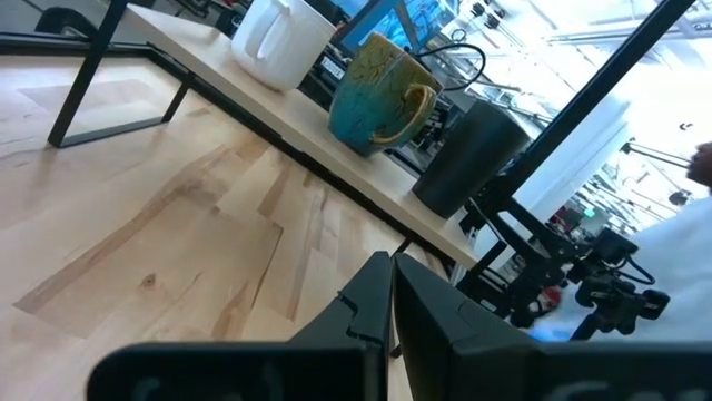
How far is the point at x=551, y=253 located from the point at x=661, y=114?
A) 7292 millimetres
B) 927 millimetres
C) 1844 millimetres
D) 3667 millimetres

D)

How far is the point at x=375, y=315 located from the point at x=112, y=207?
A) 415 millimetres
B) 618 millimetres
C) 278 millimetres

A)

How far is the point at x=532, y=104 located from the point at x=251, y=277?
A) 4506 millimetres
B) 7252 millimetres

A)

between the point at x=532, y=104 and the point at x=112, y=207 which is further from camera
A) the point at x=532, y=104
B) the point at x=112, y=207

A)

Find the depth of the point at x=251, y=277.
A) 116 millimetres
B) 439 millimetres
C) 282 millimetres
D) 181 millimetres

B)

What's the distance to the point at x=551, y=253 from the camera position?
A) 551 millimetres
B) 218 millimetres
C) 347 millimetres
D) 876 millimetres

D)

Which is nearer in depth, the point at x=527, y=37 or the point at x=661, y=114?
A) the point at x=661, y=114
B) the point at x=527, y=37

A)

